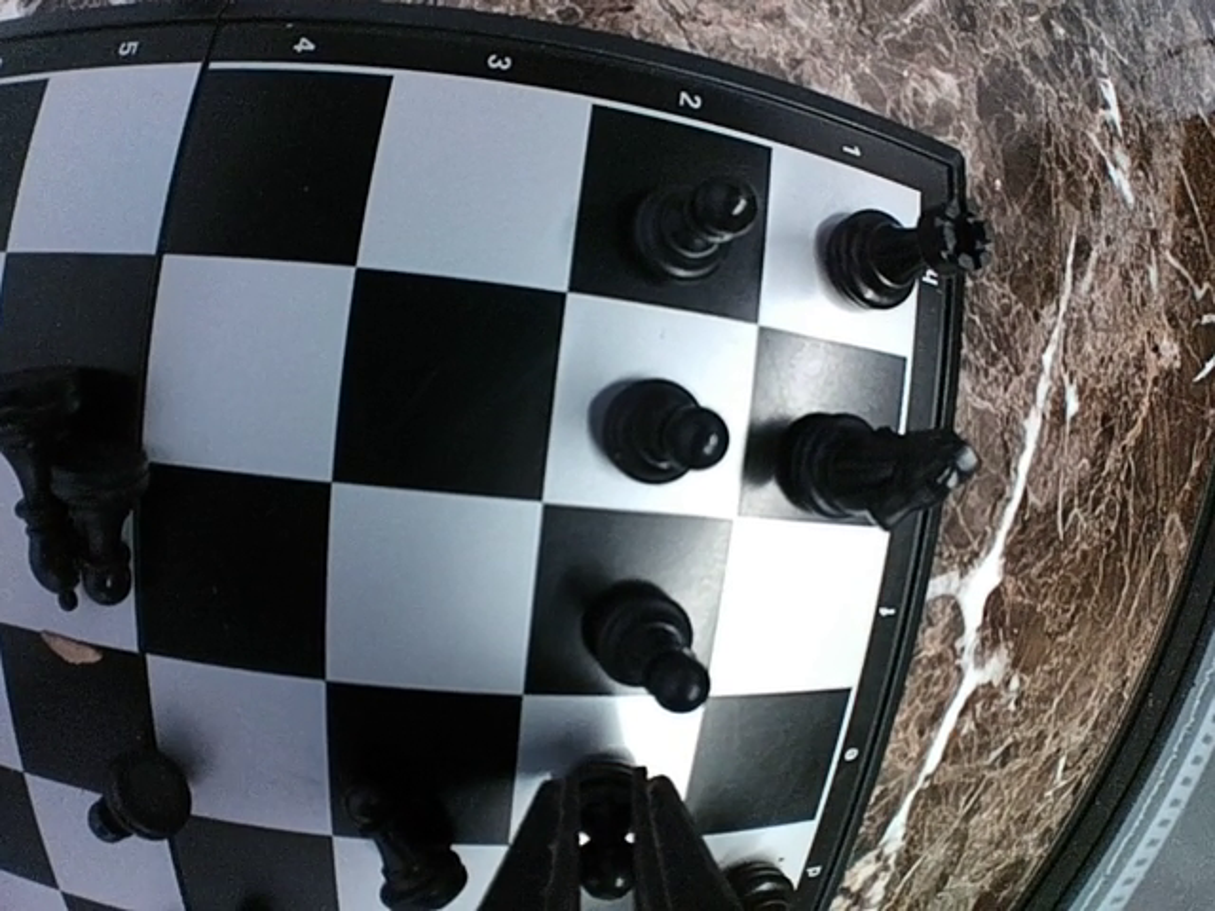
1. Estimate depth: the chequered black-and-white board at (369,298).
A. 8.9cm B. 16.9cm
A
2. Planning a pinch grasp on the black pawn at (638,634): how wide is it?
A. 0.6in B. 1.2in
A
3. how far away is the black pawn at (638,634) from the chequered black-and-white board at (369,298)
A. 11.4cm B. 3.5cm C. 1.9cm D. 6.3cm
D
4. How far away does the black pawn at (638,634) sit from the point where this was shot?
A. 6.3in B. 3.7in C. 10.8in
B
